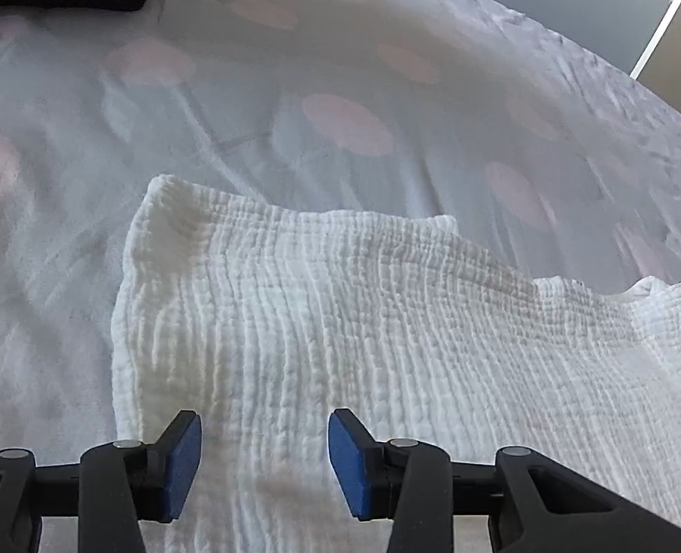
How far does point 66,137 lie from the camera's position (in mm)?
259

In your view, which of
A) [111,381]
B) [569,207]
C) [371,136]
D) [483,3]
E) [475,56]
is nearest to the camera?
[111,381]

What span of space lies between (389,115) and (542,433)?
0.27 metres

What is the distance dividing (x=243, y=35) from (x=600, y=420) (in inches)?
15.66

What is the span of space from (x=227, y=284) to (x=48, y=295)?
0.08m

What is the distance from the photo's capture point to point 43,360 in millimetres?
174

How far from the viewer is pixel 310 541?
0.525 ft

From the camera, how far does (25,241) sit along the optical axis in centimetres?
20.5

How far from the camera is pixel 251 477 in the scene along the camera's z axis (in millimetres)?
166

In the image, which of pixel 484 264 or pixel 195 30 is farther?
pixel 195 30

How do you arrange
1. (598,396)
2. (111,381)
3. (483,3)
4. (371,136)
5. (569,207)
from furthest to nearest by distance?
(483,3)
(569,207)
(371,136)
(598,396)
(111,381)

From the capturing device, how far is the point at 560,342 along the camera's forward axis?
277 mm

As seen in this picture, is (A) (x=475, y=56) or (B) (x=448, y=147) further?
(A) (x=475, y=56)

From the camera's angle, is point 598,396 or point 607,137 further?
point 607,137

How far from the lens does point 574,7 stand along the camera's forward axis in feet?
5.35

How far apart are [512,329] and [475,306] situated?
0.082 feet

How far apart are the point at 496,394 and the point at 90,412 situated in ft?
0.56

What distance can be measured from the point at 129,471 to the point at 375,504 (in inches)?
1.98

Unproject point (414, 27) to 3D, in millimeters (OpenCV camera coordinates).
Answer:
(101, -312, 591)

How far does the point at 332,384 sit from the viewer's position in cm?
19.8

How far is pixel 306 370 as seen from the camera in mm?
199

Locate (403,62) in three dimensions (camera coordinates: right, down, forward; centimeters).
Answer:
(6.8, -21.5, 48.8)

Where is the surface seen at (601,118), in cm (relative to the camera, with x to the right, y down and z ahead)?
(39.9, -23.7, 67.9)
